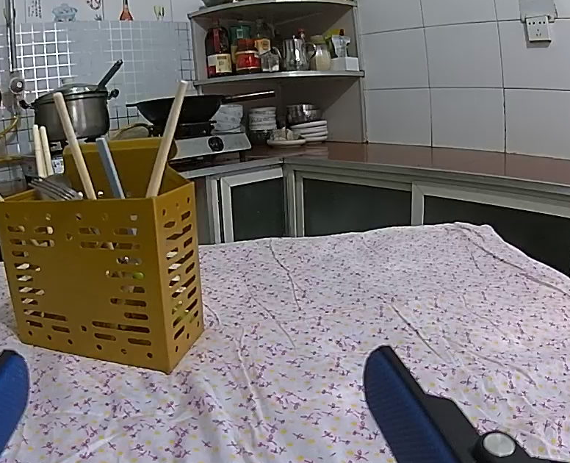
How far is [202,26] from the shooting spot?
6.334ft

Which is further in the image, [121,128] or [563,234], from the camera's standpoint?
[121,128]

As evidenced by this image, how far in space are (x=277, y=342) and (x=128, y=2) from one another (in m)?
1.809

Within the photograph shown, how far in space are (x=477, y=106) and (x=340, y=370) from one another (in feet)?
5.211

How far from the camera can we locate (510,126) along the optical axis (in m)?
1.528

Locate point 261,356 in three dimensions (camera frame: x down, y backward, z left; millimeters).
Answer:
(95, -338, 16)

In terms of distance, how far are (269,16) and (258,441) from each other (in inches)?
80.12

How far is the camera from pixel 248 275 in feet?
1.645

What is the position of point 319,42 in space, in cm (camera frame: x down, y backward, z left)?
(-82.7, -188.8, -18.0)

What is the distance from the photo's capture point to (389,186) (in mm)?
1311

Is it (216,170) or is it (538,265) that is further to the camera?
(216,170)

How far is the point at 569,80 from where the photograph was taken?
1.308m

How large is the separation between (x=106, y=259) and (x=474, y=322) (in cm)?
30.9

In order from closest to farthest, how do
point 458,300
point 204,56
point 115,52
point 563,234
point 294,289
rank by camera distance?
point 458,300 → point 294,289 → point 563,234 → point 115,52 → point 204,56

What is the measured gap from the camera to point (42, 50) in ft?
4.747

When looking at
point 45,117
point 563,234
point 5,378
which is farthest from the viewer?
point 45,117

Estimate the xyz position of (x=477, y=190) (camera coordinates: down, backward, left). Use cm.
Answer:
(-10.1, -109.6, -50.5)

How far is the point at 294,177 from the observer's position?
158.8 centimetres

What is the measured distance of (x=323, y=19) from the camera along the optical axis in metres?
1.958

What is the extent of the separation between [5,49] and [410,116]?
1641 mm

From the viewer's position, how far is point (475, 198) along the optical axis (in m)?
1.106

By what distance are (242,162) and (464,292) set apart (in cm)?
113.7
